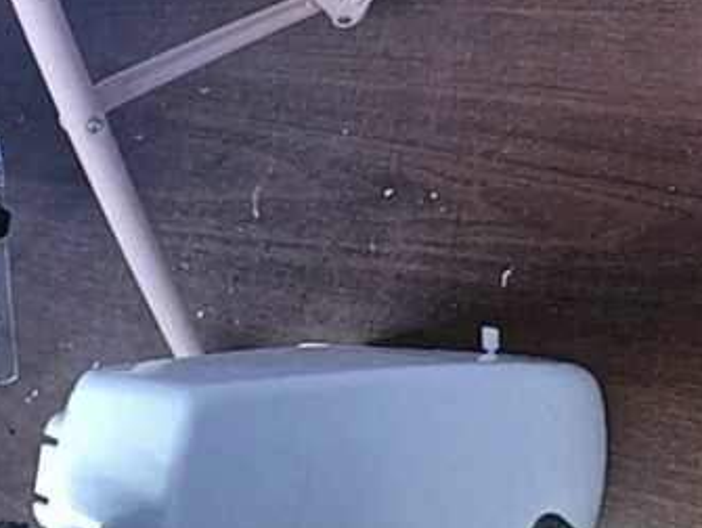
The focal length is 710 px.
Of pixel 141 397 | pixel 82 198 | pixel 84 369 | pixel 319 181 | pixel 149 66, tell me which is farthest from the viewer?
pixel 82 198

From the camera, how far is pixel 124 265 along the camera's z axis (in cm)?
37.2

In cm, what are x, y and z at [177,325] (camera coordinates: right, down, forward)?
(-7.0, 2.6, 28.2)

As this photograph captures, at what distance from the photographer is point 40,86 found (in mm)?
444

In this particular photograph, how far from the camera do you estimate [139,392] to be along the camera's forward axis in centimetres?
10.7

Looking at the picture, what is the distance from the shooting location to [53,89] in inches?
7.87

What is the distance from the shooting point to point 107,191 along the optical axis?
0.230 m

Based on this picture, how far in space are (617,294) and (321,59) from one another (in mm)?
186

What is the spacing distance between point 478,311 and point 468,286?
0.038ft

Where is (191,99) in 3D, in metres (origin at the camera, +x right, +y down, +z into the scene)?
(-0.088, -0.091, 0.380)

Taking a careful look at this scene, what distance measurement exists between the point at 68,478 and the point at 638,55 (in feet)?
0.896

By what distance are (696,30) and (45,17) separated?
25.6 cm

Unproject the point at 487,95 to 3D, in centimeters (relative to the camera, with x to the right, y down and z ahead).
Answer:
(6.1, -7.4, 30.7)

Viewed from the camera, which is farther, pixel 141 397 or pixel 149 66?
pixel 149 66

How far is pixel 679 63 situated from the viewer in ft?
0.891

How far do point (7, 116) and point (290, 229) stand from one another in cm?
25.9

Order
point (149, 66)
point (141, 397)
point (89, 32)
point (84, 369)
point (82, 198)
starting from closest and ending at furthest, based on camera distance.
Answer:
point (141, 397) < point (149, 66) < point (84, 369) < point (82, 198) < point (89, 32)

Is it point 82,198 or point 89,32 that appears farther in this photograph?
point 89,32

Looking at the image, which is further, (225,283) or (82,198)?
(82,198)

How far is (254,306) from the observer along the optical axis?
0.331m

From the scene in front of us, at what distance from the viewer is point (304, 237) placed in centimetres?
32.9

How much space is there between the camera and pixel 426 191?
0.309 m

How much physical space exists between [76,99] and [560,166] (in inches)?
7.51
